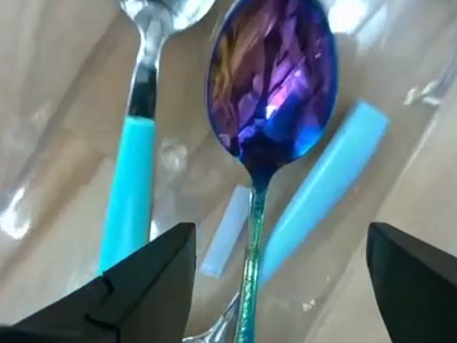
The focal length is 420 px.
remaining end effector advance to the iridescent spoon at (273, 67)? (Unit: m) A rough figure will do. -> 0.03
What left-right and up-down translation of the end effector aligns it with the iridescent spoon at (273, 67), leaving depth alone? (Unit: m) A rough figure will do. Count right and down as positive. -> 0.00, -0.04
